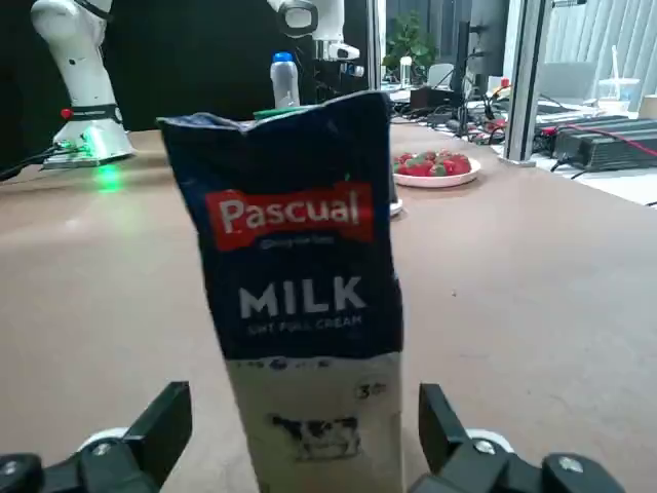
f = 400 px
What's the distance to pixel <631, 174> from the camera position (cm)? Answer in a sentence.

The image puts pixel <631, 174> at a depth of 70.1 centimeters.

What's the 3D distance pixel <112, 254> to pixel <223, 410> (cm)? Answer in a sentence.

The distance separating pixel <112, 254> and pixel <223, 410> is roughly 34.6 centimeters.

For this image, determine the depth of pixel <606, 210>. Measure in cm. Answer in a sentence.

The distance between the lens and pixel <606, 210> is 55.0 centimeters.

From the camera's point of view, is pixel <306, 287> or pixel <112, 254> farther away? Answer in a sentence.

Of the pair pixel <112, 254> and pixel <306, 287>, the one farther out is pixel <112, 254>.

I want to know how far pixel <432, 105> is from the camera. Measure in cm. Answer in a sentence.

The camera is separated from pixel <432, 105> by 139.9 centimeters.

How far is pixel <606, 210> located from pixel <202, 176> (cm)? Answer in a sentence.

The real-world distance between pixel <606, 210> and pixel <202, 176> is approximately 60.4 centimeters.

